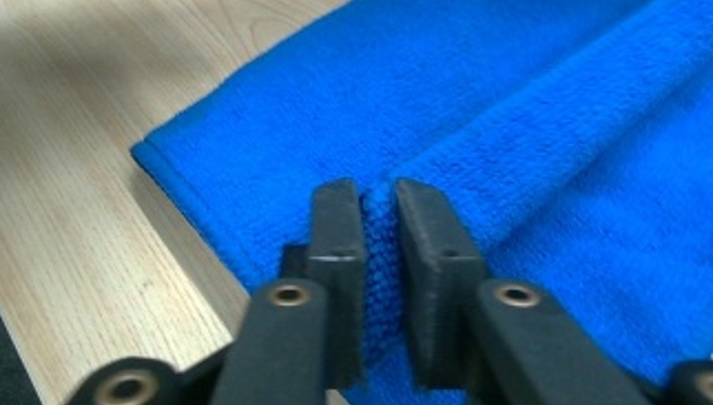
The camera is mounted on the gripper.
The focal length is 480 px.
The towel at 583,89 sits 5 inches from the camera.
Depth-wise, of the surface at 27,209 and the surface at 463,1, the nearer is the surface at 27,209.
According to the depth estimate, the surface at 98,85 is 7 inches from the camera.
